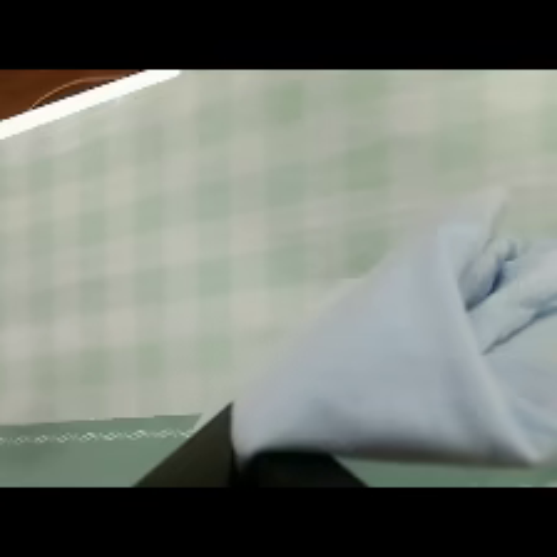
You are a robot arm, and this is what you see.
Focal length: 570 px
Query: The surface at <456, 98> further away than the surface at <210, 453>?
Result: yes
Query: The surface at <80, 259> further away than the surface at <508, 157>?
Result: yes
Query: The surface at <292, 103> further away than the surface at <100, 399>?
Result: no
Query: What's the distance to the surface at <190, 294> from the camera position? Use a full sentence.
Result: The z-distance from the camera to the surface at <190, 294> is 60 cm.
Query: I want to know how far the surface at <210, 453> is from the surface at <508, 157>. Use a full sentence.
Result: The surface at <210, 453> and the surface at <508, 157> sit about 42 cm from each other.
